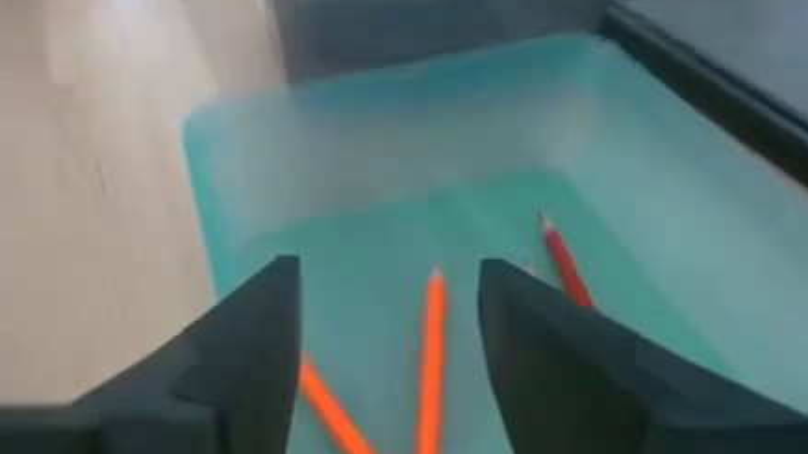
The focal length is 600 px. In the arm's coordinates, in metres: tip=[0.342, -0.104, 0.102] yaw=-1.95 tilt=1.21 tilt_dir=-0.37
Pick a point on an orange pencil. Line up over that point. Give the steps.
Orange pencil: pixel (353, 447)
Going straight down, the gripper lands: below the image
Gap right in the image ≈ -0.008 m
Gap up in the image ≈ 0.025 m
Image right, in the arm's axes = (cos(yaw), sin(yaw)) = (cos(-1.95), sin(-1.95)) = (-0.370, -0.929)
Image up, in the arm's axes = (-sin(yaw), cos(yaw)) = (0.929, -0.370)
Move = gap right · image right + gap up · image up = -0.008 · (-0.370, -0.929) + 0.025 · (0.929, -0.370) = (0.026, -0.002) m
Target = tip + move = (0.342, -0.104) + (0.026, -0.002) = (0.368, -0.106) m
Distance to move = √(0.026² + (-0.002)²) = 0.026 m
Lined up before the move (within 0.02 m)? 0.026 ≥ 0.02, so no
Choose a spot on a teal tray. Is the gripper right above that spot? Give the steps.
Teal tray: pixel (382, 173)
Going straight down, the gripper lands: below the image
Gap right in the image ≈ 0.008 m
Gap up in the image ≈ 0.143 m
Image right, in the arm's axes = (cos(yaw), sin(yaw)) = (cos(-1.95), sin(-1.95)) = (-0.370, -0.929)
Image up, in the arm's axes = (-sin(yaw), cos(yaw)) = (0.929, -0.370)
Move = gap right · image right + gap up · image up = 0.008 · (-0.370, -0.929) + 0.143 · (0.929, -0.370) = (0.130, -0.060) m
Target = tip + move = (0.342, -0.104) + (0.130, -0.060) = (0.472, -0.164) m
Distance to move = √(0.130² + (-0.060)²) = 0.143 m
Lined up (within 0.02 m)? 0.143 ≥ 0.02, so no
